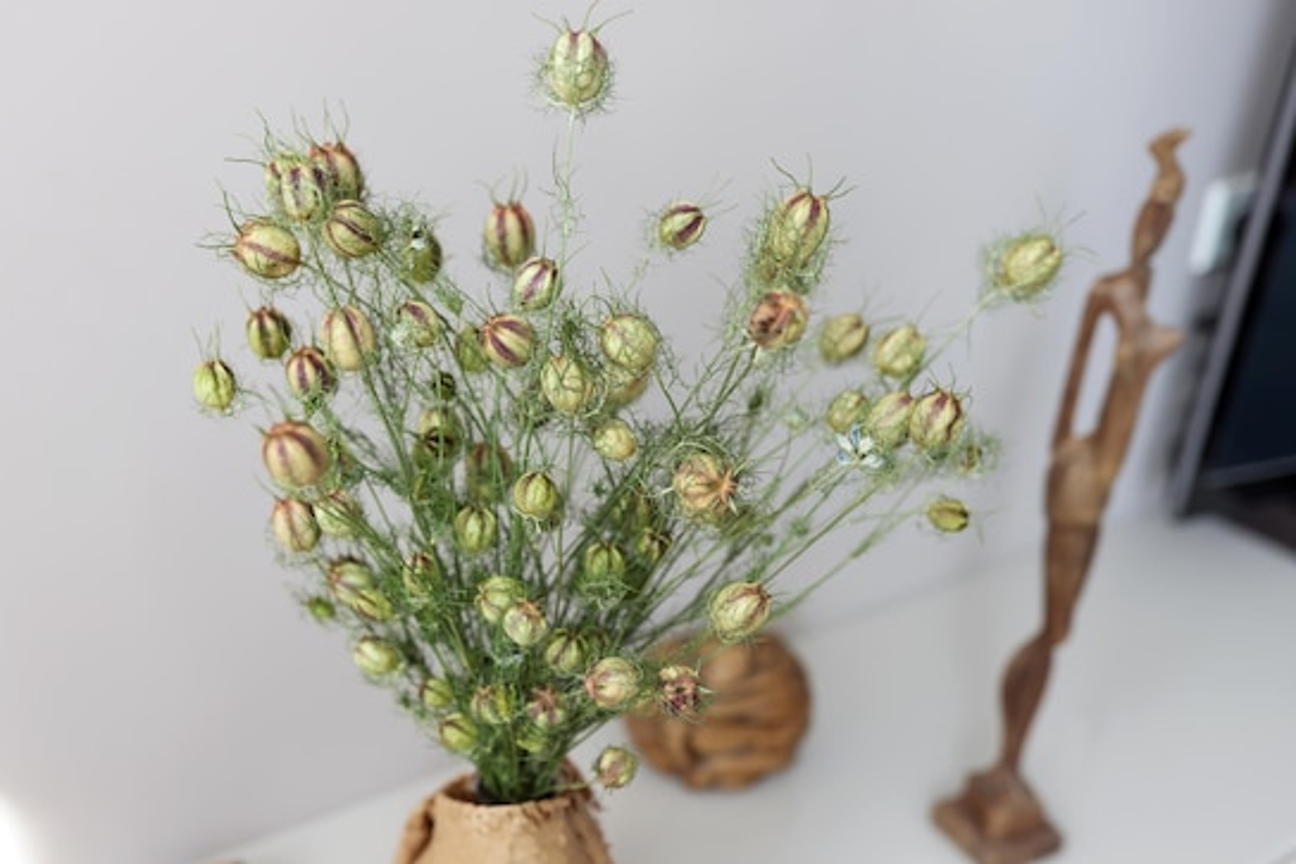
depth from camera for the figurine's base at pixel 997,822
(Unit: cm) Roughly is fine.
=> about 108 centimetres
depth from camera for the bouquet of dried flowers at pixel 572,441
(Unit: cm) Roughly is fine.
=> about 86 centimetres
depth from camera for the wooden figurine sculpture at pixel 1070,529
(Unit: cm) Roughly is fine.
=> about 106 centimetres
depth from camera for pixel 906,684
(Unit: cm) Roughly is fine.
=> about 122 centimetres
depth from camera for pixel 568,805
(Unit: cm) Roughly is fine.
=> about 90 centimetres
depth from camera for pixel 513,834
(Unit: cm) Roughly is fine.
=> about 88 centimetres
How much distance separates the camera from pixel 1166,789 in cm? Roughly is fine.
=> about 114 centimetres
